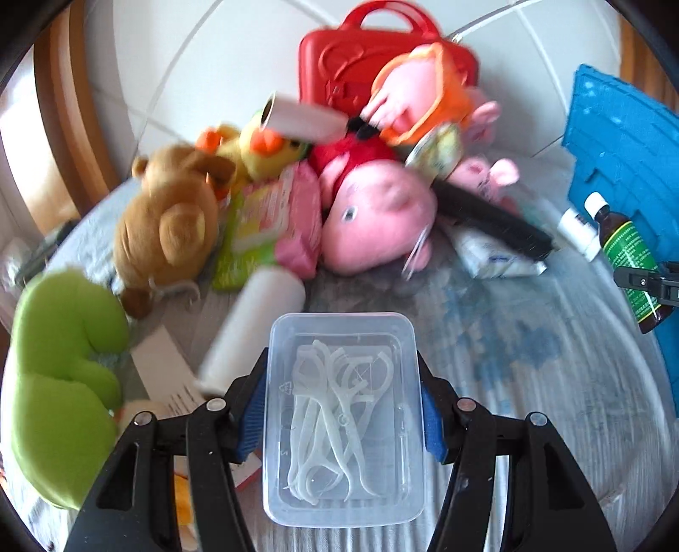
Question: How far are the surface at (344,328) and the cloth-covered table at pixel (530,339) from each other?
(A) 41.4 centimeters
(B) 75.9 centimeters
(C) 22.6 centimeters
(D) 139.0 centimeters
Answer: (C) 22.6 centimeters

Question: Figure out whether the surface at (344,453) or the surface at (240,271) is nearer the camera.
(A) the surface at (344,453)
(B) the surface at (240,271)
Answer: (A) the surface at (344,453)

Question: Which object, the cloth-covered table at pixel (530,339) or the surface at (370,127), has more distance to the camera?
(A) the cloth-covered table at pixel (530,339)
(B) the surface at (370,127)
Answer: (B) the surface at (370,127)

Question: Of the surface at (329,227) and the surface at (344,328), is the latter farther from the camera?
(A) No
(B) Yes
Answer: (A) No

